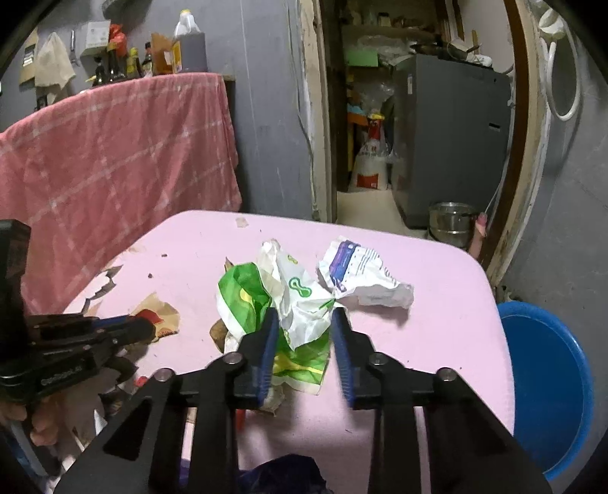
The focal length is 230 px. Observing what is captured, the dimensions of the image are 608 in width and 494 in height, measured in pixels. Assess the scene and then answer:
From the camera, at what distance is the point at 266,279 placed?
0.446ft

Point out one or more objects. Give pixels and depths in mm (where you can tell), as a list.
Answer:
- grey appliance (452, 132): 741 mm
- metal pot (452, 220): 780 mm
- blue basin (547, 384)
- pink plaid cloth (114, 159): 252 mm
- green-and-white bag (300, 304): 135 mm

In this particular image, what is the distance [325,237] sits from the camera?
0.258 meters

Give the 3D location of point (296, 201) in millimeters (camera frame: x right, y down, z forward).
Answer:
(-17, -164, 741)

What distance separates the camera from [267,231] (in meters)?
0.277

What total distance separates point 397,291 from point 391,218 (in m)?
1.160

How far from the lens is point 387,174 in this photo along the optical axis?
1456 mm

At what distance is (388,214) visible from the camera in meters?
1.246

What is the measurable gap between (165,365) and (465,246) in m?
1.040

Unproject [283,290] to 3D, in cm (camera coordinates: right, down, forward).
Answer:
(-1.0, 2.1, 13.0)

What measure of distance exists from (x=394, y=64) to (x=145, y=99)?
63.05 inches

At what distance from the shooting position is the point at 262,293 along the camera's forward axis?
13.4 centimetres

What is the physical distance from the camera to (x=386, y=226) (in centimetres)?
115.3

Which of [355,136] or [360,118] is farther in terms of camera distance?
[355,136]

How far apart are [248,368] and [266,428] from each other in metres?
0.067

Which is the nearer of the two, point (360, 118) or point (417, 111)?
point (417, 111)

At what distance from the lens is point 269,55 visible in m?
0.464

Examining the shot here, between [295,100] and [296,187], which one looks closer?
[295,100]
